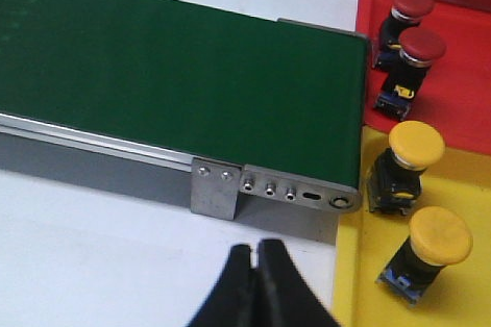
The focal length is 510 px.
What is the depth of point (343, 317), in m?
0.323
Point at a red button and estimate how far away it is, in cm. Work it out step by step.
Position in the image: (413, 2)
Edges: (393, 1), (433, 1)
Apparent size = 433 - 393 = 40 px
True size ≈ 3.4 cm
Depth = focal length * true size / apparent size = 510 * 3.4 / 40 = 43.4 cm
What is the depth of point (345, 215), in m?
0.360
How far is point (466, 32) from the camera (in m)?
0.544
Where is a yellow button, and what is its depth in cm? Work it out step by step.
Position in the image: (440, 236)
Edges: (410, 235), (471, 235)
Apparent size = 471 - 410 = 61 px
True size ≈ 3.6 cm
Depth = focal length * true size / apparent size = 510 * 3.6 / 61 = 30.1 cm
